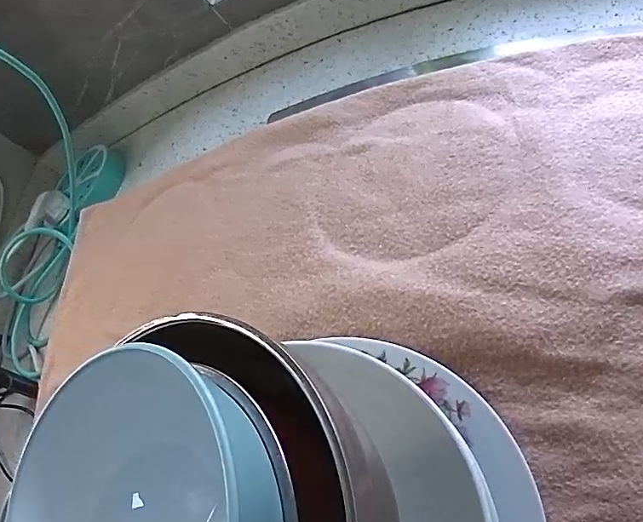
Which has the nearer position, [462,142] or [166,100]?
[462,142]

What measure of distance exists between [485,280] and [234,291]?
0.151m

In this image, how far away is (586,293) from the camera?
0.666 ft

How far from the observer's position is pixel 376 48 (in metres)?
0.443

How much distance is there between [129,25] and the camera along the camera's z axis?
1.618 ft

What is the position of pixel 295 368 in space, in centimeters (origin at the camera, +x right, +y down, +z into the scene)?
(-0.7, 2.8, 13.6)

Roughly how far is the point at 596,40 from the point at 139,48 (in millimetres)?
443

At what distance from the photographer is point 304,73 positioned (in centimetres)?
47.5

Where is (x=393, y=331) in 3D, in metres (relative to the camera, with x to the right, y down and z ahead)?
(0.034, 0.033, 0.242)

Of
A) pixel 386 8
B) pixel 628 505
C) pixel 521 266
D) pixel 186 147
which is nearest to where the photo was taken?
pixel 628 505

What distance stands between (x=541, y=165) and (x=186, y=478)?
0.218 metres

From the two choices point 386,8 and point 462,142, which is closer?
point 462,142

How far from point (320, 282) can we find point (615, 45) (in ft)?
0.762

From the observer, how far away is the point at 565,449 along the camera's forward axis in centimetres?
17.9

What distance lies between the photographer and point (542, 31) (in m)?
0.359

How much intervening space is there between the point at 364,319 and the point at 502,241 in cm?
7.6

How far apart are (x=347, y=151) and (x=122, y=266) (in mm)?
202

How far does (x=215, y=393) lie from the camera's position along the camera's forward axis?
0.403 ft

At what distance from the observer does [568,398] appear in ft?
0.620

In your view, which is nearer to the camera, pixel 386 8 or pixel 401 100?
pixel 401 100

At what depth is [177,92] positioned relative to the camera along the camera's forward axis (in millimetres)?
561

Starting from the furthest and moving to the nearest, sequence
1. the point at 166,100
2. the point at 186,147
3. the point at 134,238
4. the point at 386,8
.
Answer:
the point at 166,100, the point at 186,147, the point at 386,8, the point at 134,238

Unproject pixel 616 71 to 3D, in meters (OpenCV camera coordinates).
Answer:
(0.164, -0.124, 0.263)
